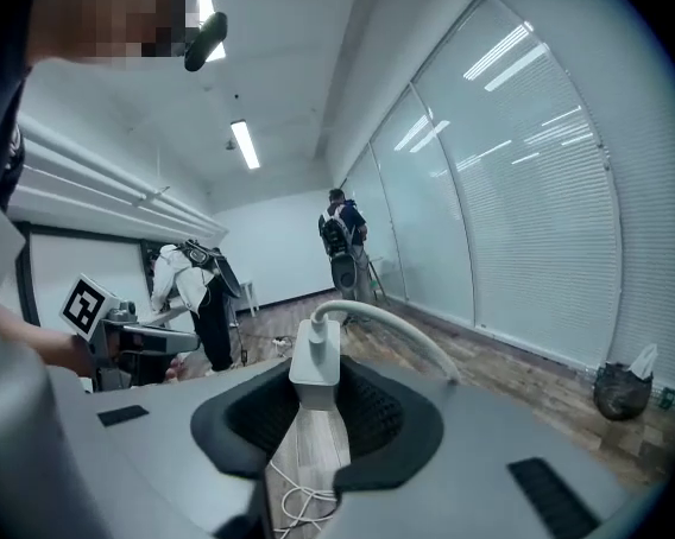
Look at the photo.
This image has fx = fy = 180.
Query: Next, the distance between the spot at <448, 207> and the spot at <256, 130>. In meters, please. Tell me briefly.
Result: Around 3.40 metres.
Query: Next, the distance between the spot at <464, 230> and the spot at <215, 304>. In meters, please. Tell me briefly.
Result: Around 2.33 metres.
Query: Next, the distance between the spot at <468, 290> and the spot at <263, 342>. In meters, please. Tell me briefly.
Result: Around 2.45 metres.
